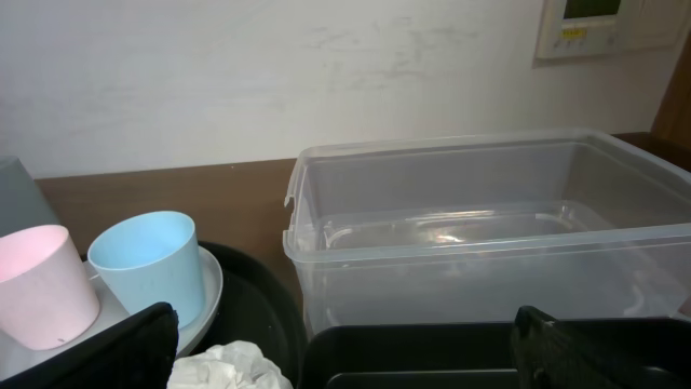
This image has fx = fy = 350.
Relative to the jaws, the side-to-side position of the blue cup located at (145, 252) is 17.1 centimetres to the left.
To reach the plate located at (19, 358), the hand has to go left.
The straight-line distance between the gripper tips and the pink cup located at (49, 302) is 29.1 centimetres.
